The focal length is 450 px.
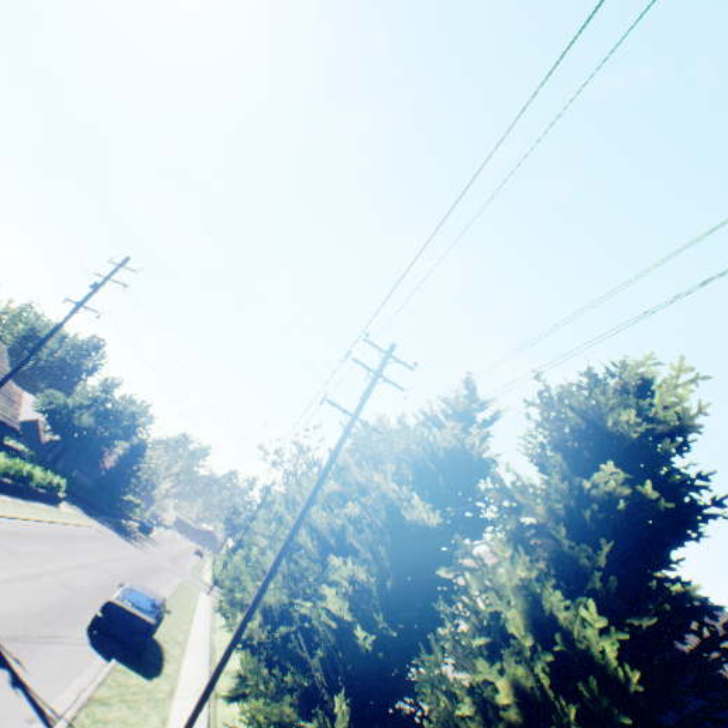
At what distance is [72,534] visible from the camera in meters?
29.2

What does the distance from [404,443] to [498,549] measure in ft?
21.8

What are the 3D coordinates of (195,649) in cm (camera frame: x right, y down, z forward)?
(-734, 1227, 1980)

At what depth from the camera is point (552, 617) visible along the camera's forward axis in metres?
4.89

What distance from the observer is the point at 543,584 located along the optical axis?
4.86m

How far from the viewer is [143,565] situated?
34.9 metres

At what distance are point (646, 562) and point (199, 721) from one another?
1296 centimetres

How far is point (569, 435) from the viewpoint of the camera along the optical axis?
22.2 feet

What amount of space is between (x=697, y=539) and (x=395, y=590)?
593 cm

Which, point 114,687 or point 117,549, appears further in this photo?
point 117,549

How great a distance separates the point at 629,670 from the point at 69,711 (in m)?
10.3

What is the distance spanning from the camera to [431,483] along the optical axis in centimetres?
1150

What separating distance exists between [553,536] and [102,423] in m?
62.3

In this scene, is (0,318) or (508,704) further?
(0,318)

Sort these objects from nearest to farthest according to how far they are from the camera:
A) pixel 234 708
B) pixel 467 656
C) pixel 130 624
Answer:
pixel 467 656 < pixel 130 624 < pixel 234 708

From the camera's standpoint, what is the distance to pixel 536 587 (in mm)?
5134

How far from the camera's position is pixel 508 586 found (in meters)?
5.62

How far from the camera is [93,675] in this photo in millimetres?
11650

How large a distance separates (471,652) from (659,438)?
3843 millimetres

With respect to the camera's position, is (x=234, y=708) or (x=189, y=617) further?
(x=189, y=617)

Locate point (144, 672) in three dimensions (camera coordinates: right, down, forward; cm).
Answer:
(-658, 915, 1362)

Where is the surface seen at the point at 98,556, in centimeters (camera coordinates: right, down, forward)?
(-1615, 1159, 2702)

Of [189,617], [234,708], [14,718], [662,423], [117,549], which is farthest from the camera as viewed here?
[117,549]
